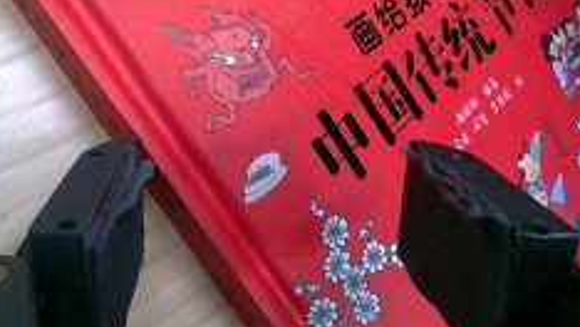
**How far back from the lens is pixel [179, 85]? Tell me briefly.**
Maybe 9.5 centimeters.

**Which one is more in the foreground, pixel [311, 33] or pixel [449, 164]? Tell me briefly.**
It looks like pixel [449, 164] is nearer.

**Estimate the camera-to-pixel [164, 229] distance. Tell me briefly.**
It's roughly 10.8 centimeters from the lens.

